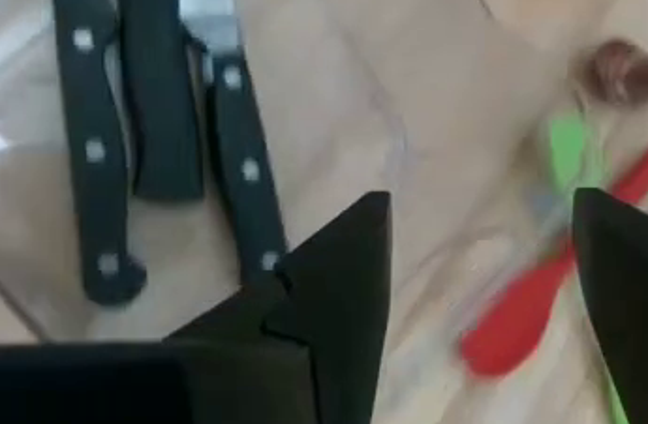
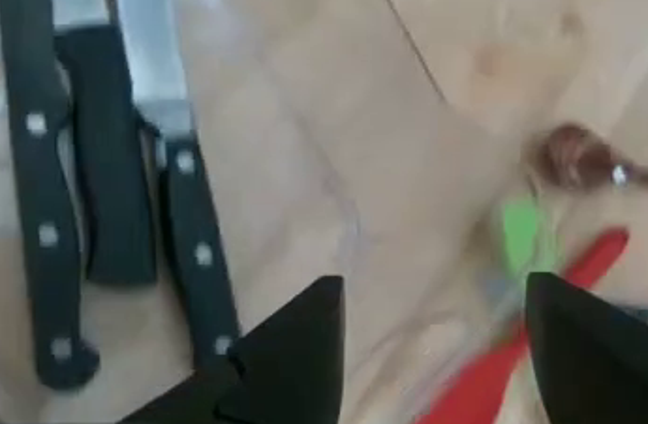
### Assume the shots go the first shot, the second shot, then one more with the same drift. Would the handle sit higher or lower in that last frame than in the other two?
Lower.

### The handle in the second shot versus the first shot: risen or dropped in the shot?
Dropped.

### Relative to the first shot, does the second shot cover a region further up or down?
Up.

